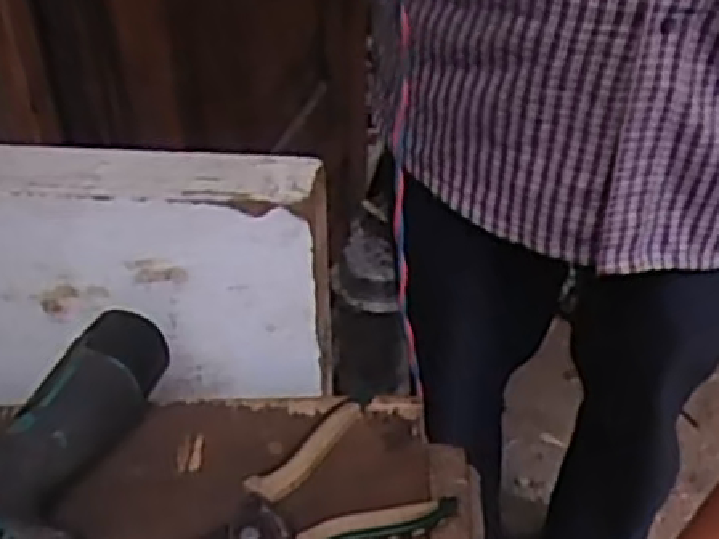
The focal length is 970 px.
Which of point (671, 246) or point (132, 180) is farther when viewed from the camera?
point (671, 246)

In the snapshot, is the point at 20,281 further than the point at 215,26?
No

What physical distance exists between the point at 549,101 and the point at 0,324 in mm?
410

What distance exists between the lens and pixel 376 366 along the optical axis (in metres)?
1.492

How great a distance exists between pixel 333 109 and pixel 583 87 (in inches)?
33.71

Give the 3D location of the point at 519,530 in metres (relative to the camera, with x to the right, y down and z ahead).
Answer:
(0.240, 0.393, 1.445)

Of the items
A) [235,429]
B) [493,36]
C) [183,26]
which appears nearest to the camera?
[235,429]

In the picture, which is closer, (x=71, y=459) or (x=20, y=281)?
(x=71, y=459)

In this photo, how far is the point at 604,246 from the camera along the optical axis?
71.8 centimetres

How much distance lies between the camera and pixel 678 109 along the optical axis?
655mm

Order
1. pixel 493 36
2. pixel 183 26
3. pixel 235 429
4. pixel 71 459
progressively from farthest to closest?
pixel 183 26, pixel 493 36, pixel 235 429, pixel 71 459

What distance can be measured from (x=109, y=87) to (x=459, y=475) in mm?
651

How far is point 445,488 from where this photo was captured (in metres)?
0.581

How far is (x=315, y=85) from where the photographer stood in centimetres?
139.1

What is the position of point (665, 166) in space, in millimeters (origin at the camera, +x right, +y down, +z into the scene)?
(215, -72, 683)

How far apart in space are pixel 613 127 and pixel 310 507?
0.330m

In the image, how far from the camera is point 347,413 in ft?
1.918

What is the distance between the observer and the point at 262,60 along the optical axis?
1.218m

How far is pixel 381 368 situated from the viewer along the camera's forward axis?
1.484 m

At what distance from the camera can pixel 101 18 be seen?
0.994 metres

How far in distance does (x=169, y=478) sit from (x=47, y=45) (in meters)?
0.574

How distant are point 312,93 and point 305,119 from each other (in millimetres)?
39

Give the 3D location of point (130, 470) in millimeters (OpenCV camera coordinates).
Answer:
(-135, 119, 573)
